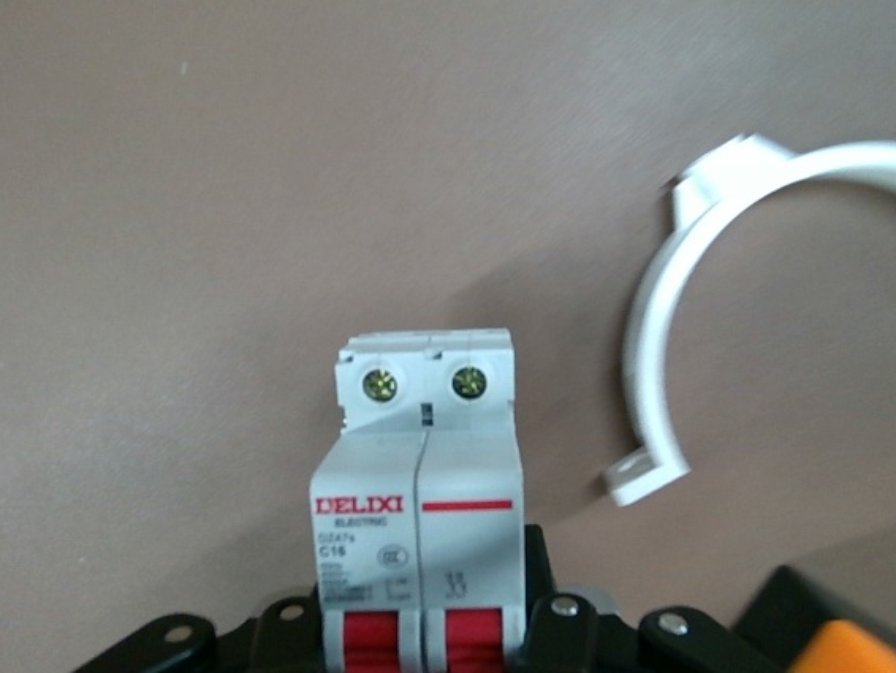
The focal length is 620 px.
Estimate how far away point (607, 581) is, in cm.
20.1
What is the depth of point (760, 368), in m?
0.19
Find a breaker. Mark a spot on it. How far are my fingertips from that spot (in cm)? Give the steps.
Where the fingertips would meet: pixel (443, 556), depth ≈ 16.4 cm
Breaker: pixel (418, 517), depth ≈ 10.8 cm
Ahead = object depth − fingertip depth = 10.8 − 16.4 = -5.6 cm
Right of the fingertips ≈ -0.1 cm
Down from the fingertips ≈ -2.7 cm
Distance = √(ahead² + right² + down²) = √((-5.6)² + (-0.1)² + (-2.7)²) = 6.2 cm
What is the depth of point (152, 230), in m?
0.19
